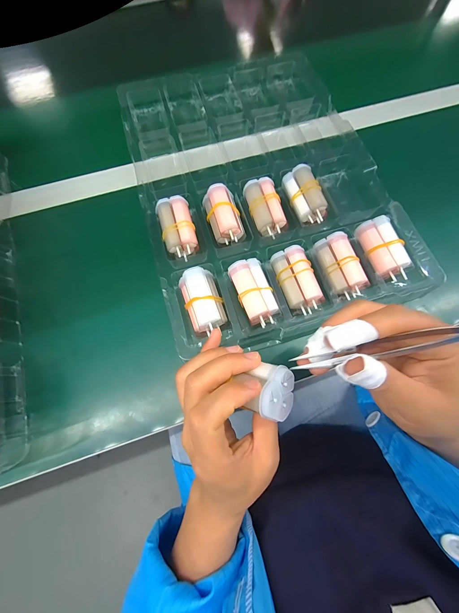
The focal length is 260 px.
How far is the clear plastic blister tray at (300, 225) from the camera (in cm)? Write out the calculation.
Edges: (238, 64), (302, 337)
Real span ≈ 35.5 cm
Span in pixels = √((302 - 238)² + (337 - 64)²) = 280 px
Distance = focal length × real span / span in pixels = 260 × 35.5 / 280 = 33.0 cm
